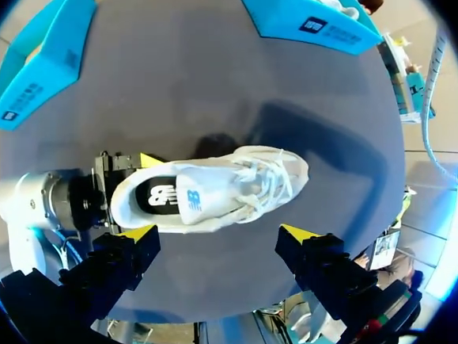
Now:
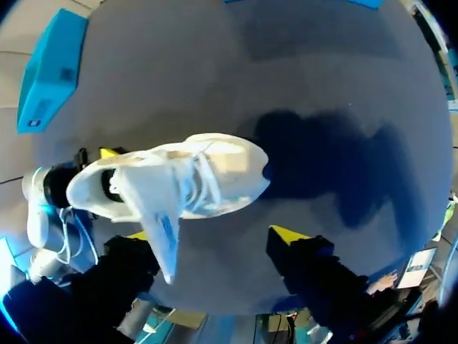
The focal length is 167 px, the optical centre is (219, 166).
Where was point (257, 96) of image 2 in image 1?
[286, 120]
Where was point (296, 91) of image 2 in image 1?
[309, 119]
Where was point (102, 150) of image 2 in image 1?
[142, 156]
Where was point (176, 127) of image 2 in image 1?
[223, 138]
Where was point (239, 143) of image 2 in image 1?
[290, 154]
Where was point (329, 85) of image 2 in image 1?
[326, 115]
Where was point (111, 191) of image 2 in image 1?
[152, 203]
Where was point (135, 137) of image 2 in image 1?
[174, 144]
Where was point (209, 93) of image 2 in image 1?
[253, 113]
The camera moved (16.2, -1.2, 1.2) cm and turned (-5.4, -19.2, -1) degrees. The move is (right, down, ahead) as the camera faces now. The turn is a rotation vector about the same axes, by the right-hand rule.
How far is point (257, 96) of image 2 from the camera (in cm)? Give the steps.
In image 1: (286, 120)
Lens distortion: too large to triangulate
Depth by eye: about 20.7 cm
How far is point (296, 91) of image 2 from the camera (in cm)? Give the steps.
In image 1: (309, 119)
Lens distortion: too large to triangulate
Depth by eye: about 19.5 cm
